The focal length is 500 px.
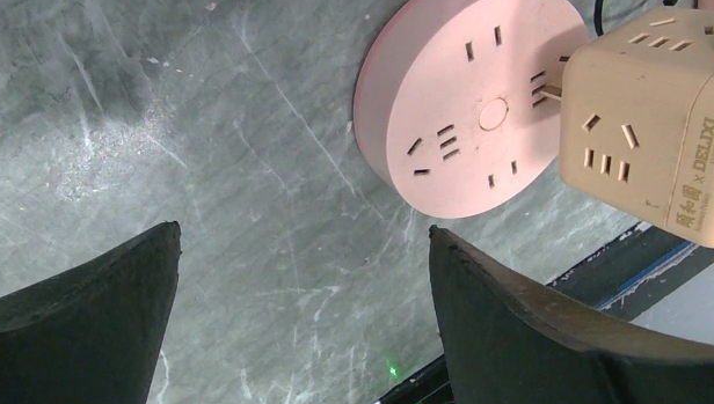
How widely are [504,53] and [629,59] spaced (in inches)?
1.79

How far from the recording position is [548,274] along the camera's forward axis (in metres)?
0.35

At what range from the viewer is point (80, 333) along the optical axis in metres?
0.09

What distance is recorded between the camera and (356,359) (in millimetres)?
308

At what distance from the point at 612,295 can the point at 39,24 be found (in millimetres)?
417

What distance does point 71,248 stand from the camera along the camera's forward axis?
185 millimetres

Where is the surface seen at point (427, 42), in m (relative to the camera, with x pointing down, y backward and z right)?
(-0.056, -0.173, 0.024)

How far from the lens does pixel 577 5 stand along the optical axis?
233 millimetres

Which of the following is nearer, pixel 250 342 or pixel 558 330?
pixel 558 330

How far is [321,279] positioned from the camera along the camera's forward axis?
25.6cm

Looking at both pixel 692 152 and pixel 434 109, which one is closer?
pixel 692 152

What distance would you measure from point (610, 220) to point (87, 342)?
34.3 centimetres

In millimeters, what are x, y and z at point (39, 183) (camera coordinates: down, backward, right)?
(-6, -166, -111)

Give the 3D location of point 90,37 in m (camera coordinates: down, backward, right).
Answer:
(-0.052, -0.149, -0.084)

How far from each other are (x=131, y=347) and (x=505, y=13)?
0.16 meters

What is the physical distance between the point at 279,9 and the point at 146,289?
106 mm

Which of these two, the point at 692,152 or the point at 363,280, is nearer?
the point at 692,152

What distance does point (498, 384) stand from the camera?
94 mm

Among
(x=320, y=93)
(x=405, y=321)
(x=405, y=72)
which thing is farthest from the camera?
(x=405, y=321)

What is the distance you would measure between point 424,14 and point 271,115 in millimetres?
68

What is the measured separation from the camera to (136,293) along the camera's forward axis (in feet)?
0.37

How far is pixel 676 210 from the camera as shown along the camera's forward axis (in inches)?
6.38

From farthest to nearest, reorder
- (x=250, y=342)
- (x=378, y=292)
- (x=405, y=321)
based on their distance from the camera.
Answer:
(x=405, y=321) → (x=378, y=292) → (x=250, y=342)
